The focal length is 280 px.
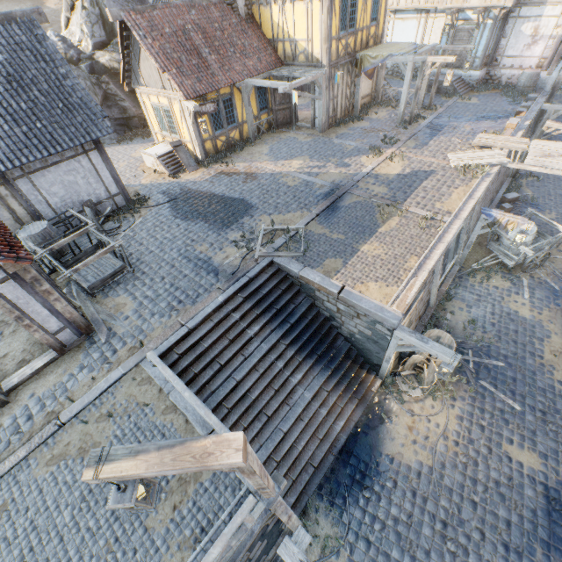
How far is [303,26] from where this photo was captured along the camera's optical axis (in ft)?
43.8

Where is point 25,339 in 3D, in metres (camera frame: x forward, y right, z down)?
(7.60, -6.90, 1.58)

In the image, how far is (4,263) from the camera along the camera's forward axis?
4.79 meters

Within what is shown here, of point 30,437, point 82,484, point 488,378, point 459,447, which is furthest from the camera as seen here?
point 488,378

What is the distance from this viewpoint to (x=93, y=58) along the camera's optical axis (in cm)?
1658

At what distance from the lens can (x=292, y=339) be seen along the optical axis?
8.40 m

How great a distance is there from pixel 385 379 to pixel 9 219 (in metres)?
13.4

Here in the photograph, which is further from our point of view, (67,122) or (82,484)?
(67,122)

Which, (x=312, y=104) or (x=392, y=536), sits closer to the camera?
(x=392, y=536)

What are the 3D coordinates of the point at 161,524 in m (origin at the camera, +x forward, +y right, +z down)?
(4.67, -1.99, 4.05)

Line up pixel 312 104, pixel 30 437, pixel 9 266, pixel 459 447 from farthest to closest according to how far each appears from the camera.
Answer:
pixel 312 104, pixel 459 447, pixel 30 437, pixel 9 266

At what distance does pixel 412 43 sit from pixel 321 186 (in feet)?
36.6

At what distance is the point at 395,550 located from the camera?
257 inches

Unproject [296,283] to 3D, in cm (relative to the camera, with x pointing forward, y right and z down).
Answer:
(898, 49, 7)

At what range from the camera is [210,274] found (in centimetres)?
870

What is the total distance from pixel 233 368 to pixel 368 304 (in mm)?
3961

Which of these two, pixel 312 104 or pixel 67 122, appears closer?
pixel 67 122

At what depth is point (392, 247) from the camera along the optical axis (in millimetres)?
8859

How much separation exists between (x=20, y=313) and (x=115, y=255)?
3.63 m

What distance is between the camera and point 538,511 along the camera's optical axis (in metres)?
6.77

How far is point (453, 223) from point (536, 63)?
54.5 feet

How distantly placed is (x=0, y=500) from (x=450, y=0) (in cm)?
2861

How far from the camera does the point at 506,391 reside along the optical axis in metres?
8.70
